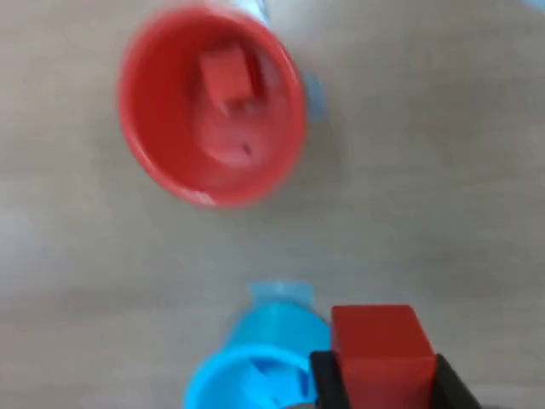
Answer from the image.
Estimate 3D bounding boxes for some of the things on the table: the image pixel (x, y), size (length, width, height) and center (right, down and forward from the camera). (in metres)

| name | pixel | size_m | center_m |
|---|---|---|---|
| red cup | [212, 106] | [0.094, 0.089, 0.080] | [-0.023, -0.056, 0.289] |

